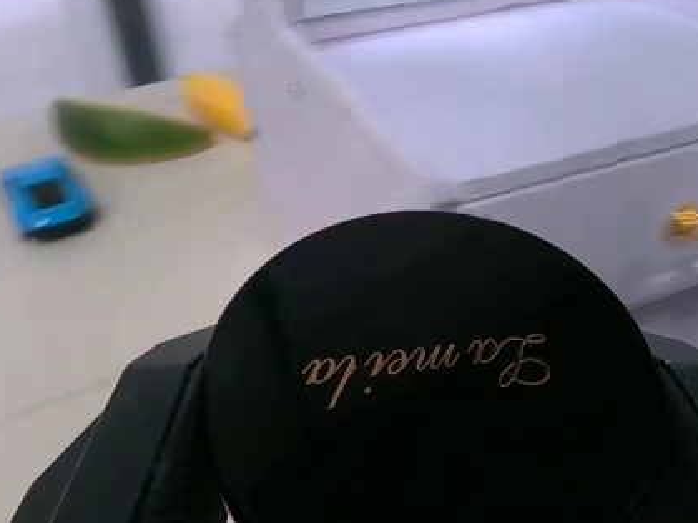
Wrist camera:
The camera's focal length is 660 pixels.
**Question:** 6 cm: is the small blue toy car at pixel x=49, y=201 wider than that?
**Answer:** No

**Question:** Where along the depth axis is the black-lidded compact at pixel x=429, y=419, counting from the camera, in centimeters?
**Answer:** Around 6.9 cm

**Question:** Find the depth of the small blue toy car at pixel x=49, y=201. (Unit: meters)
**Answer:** Around 0.387 m

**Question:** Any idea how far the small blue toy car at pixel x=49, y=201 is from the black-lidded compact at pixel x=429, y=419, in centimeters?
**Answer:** Around 37.4 cm

